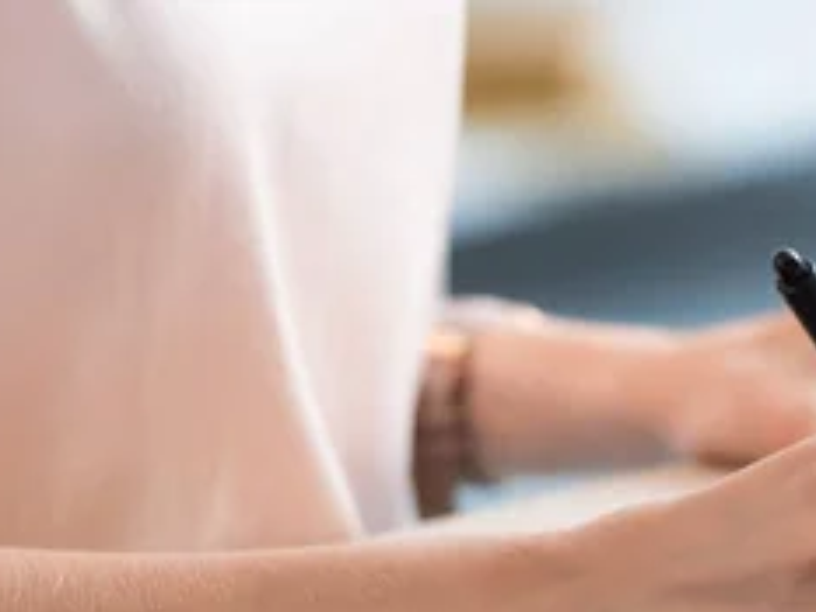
> What distance is the gold bracelet from the camera at in m? Reply in plain English.
The z-distance from the camera to the gold bracelet is 1.73 m.
> what is distance of the point at (800, 382) to the camera
(in m) Reply in plain English.
From where the picture was taken, the point at (800, 382) is about 1.61 m away.
> Say the depth of the point at (173, 166). (in m) Reply in plain English.
Along the camera's viewing axis, the point at (173, 166) is 1.51 m out.
> What's the z-distance of the point at (197, 414) from the camera in m? Reply in plain English.
The camera's distance to the point at (197, 414) comes out to 1.56 m.
> Find the distance between the point at (197, 22) and the camera. (in m) Reply in plain English.
Along the camera's viewing axis, the point at (197, 22) is 1.51 m out.
